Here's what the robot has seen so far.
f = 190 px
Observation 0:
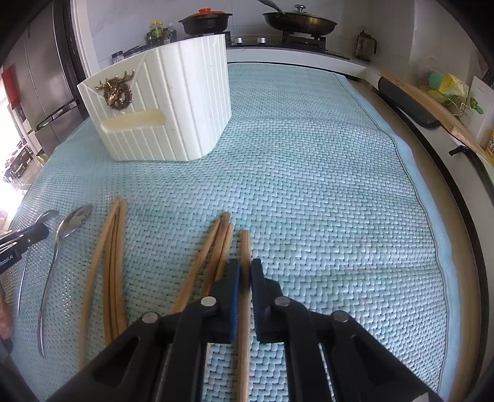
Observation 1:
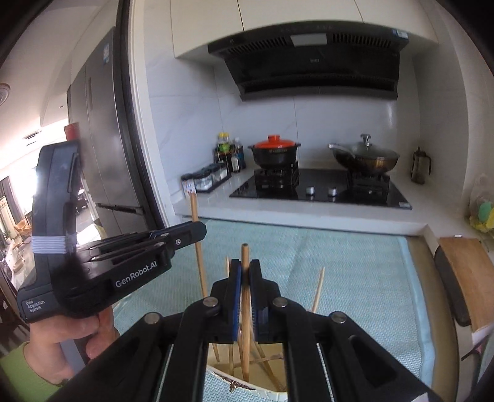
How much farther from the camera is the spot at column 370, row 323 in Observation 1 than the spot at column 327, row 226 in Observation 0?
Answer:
13.5 cm
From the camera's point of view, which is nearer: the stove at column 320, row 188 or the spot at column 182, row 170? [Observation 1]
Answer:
the stove at column 320, row 188
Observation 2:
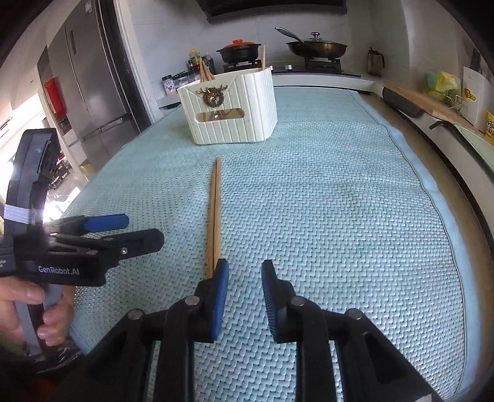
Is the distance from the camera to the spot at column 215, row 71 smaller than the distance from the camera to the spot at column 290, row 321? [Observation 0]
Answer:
no
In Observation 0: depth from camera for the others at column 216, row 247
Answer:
13.1 cm
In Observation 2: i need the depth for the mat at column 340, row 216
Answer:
17.9 cm
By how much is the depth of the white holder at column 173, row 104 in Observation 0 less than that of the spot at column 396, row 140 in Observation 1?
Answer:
62.2 cm
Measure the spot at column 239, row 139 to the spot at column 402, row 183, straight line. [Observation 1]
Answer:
99.1 cm
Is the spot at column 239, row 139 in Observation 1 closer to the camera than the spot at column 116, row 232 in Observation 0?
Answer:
no
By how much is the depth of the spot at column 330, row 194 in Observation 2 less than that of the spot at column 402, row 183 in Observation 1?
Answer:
48.9 cm
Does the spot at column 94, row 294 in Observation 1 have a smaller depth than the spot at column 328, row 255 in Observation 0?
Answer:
yes
